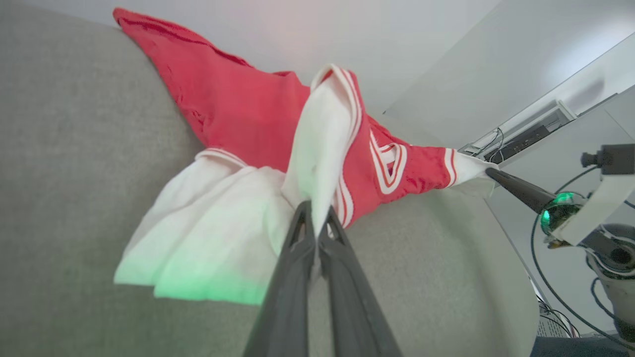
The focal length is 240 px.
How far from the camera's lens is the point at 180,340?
13.3 centimetres

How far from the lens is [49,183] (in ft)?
0.45

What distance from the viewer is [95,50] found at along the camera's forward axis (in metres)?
0.21

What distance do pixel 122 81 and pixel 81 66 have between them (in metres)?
0.03

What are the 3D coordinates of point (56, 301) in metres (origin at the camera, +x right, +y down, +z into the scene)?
(-0.129, 0.064, 0.113)

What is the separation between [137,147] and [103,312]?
11.0 centimetres

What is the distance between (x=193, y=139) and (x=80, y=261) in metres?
0.12

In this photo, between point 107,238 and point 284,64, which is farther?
point 284,64

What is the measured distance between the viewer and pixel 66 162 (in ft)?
0.49

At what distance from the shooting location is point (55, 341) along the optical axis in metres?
0.11

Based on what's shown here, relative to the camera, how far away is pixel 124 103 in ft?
0.64

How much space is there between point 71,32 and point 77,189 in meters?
0.17

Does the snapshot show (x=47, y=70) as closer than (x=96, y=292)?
No

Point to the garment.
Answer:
(247, 139)

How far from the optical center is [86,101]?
0.18 m

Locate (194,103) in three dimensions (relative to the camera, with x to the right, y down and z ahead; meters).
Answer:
(-0.114, -0.064, 0.228)

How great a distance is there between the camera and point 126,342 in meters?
0.12

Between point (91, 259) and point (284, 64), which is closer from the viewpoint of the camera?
point (91, 259)
